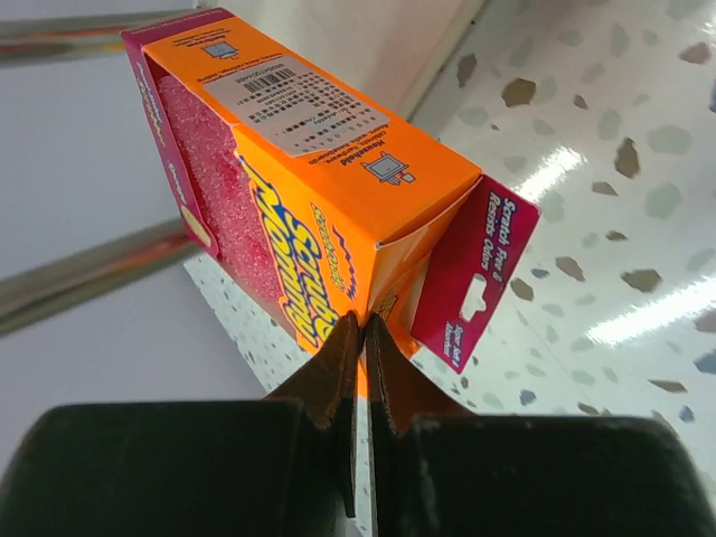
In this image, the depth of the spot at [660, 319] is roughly 24.8 centimeters.
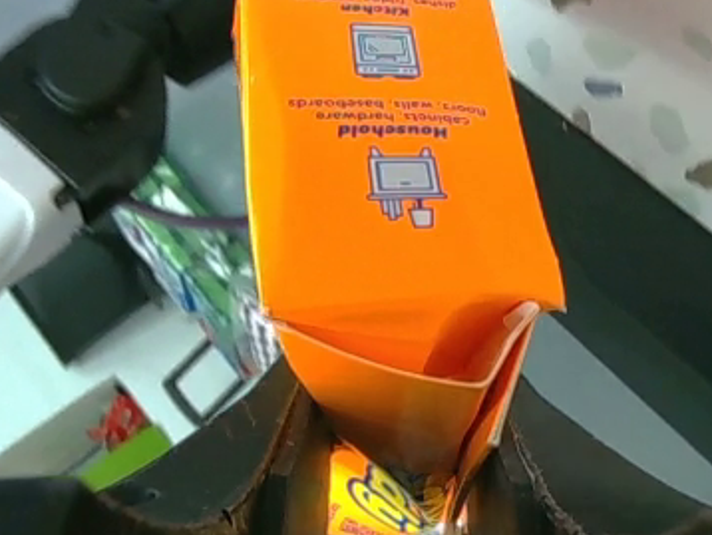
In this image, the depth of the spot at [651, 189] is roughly 26.5 centimeters.
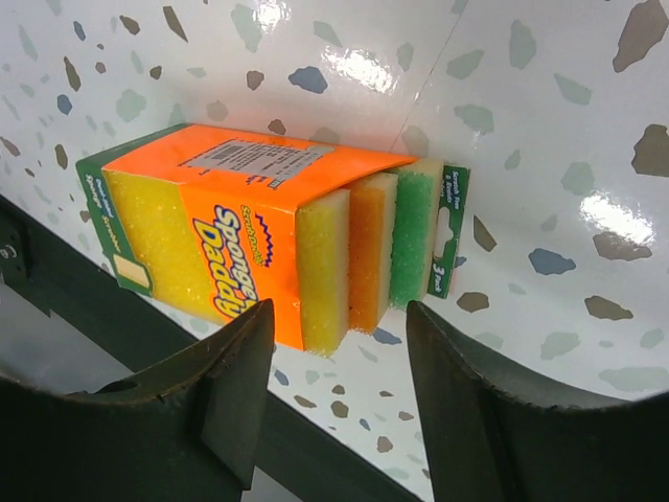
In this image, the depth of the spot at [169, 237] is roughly 17.7 centimeters.
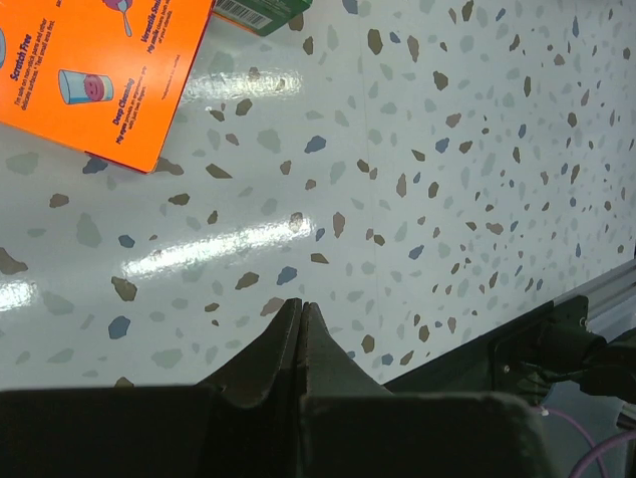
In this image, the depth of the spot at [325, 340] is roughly 10.0 centimeters.
